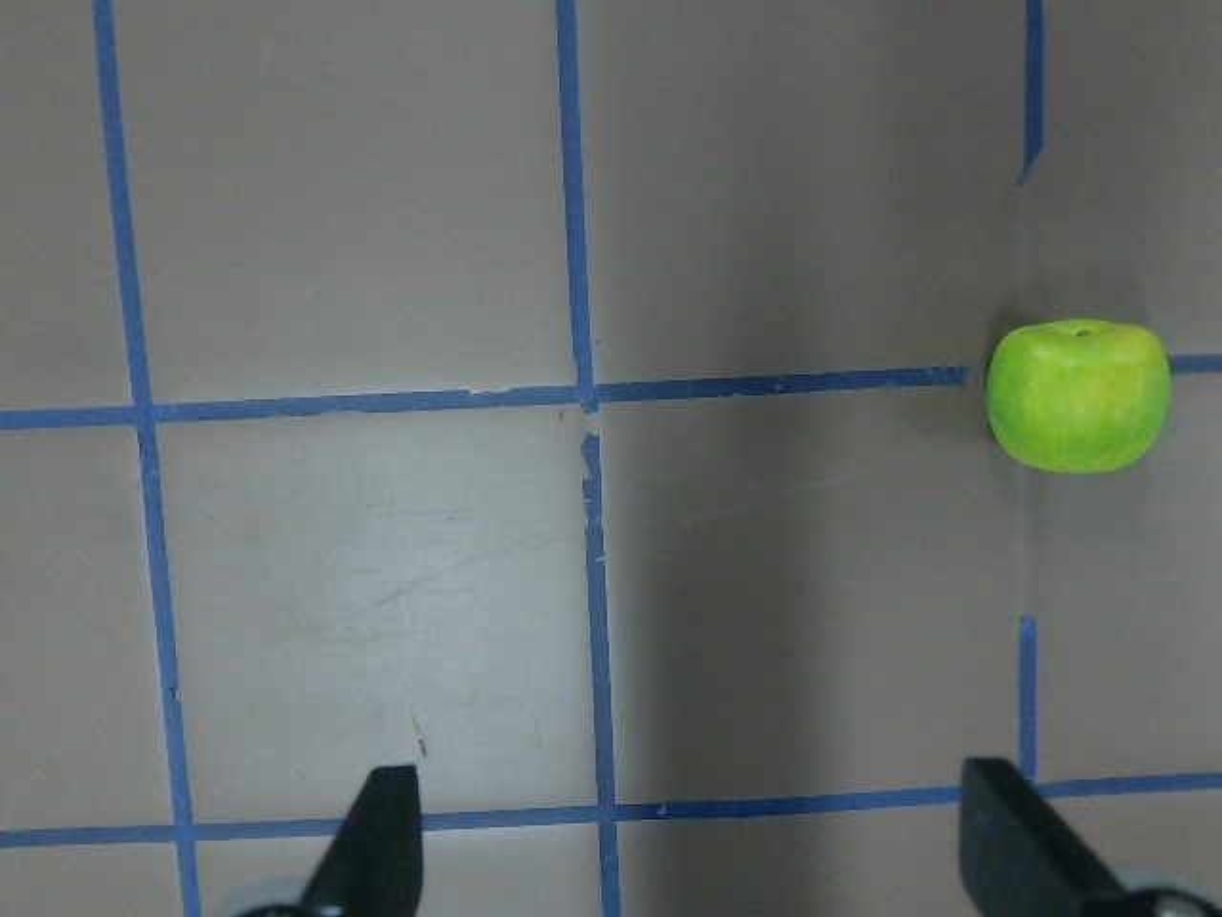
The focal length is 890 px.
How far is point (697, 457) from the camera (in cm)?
48.2
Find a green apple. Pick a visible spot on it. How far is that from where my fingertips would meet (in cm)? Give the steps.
Where the fingertips would meet: pixel (684, 779), depth ≈ 16.0 cm
Green apple: pixel (1079, 386), depth ≈ 40.9 cm
Ahead = object depth - fingertip depth = 40.9 - 16.0 = 24.9 cm
Right of the fingertips ≈ 20.2 cm
Down from the fingertips ≈ -9.2 cm
Distance = √(ahead² + right² + down²) = √(24.9² + 20.2² + (-9.2)²) = 33.4 cm
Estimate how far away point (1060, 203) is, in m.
0.469
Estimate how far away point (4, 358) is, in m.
0.473
